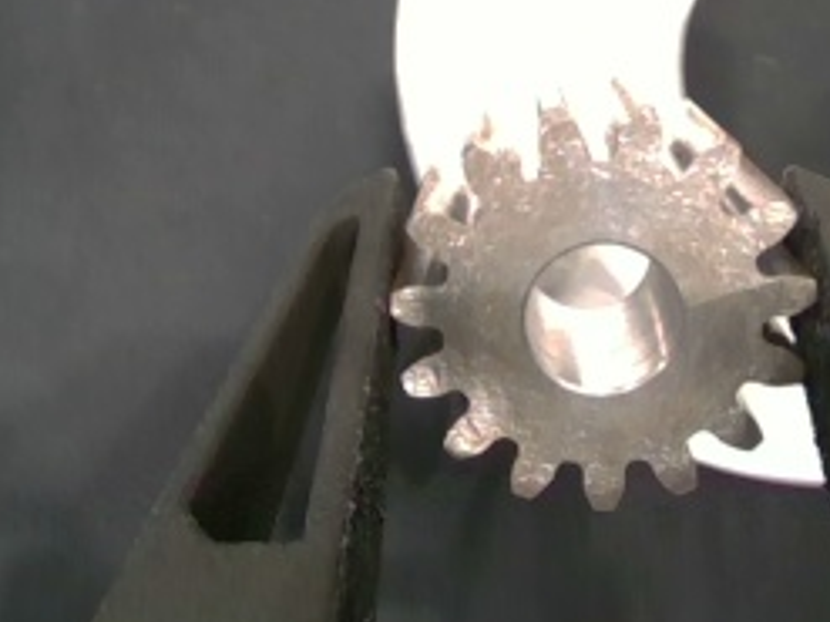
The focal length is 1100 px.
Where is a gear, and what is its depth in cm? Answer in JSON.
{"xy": [579, 334], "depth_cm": 11.3}
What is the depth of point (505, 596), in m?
0.194
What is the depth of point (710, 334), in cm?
10.5
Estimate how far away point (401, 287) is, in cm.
10.8
